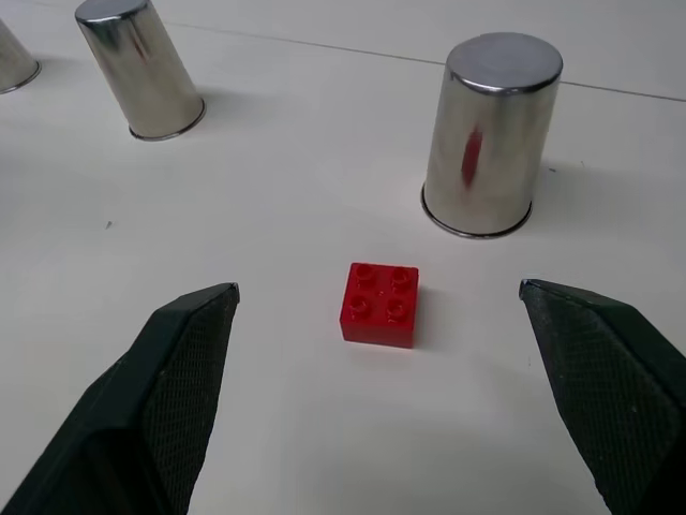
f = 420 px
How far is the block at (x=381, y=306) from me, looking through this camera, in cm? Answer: It's roughly 17.4 centimeters from the lens.
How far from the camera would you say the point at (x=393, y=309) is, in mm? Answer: The camera is 172 millimeters from the point at (x=393, y=309).
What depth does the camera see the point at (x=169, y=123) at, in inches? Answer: 11.4 inches or so.
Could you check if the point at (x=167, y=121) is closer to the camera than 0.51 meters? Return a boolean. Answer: true
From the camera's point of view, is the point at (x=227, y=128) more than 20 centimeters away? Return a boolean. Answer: true
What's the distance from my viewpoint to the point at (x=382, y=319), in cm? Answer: It's 17.0 centimeters away.
